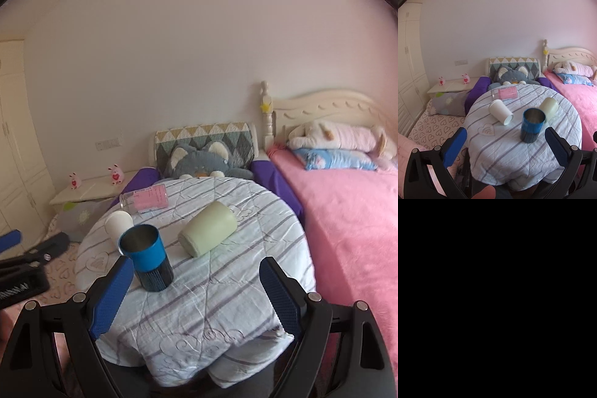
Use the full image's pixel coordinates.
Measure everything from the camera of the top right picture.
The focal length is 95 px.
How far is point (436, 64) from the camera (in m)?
1.35
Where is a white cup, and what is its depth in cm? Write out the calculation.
Location: (500, 112)
Edge pixels: (491, 102), (509, 123)
Size in the image = sqrt((509 - 491)^2 + (123 - 102)^2) = 28 px
Real size ≈ 11.0 cm
Distance from the camera = focal length * real size / size in the image = 95 * 11.0 / 28 = 37.3 cm
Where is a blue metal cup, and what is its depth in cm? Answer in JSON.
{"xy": [532, 125], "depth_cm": 24.0}
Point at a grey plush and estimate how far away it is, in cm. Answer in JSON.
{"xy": [512, 75], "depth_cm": 109.9}
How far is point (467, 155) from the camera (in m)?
0.67
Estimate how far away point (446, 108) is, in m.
1.03
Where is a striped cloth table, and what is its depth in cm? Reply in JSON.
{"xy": [501, 150], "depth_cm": 27.9}
